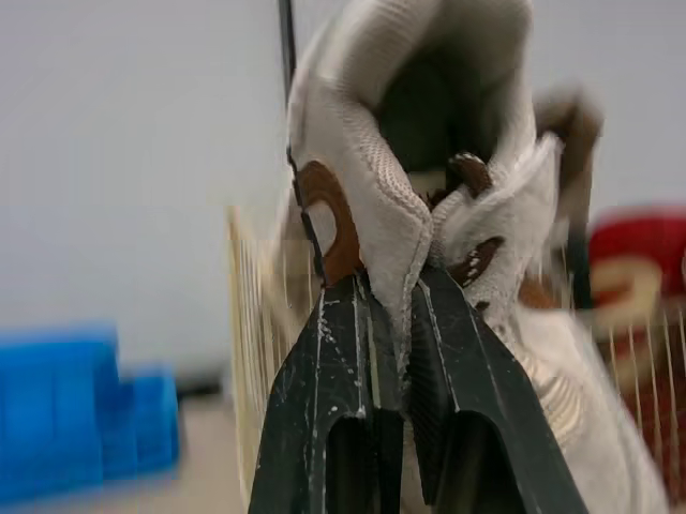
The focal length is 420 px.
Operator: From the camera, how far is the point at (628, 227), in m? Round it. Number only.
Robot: 0.24
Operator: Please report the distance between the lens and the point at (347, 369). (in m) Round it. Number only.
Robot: 0.06
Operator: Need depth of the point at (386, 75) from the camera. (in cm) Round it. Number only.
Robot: 8
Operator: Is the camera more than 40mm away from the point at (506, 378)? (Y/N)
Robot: Y
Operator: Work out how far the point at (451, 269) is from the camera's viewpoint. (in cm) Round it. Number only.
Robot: 8
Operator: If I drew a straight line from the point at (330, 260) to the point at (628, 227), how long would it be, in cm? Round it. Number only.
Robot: 23
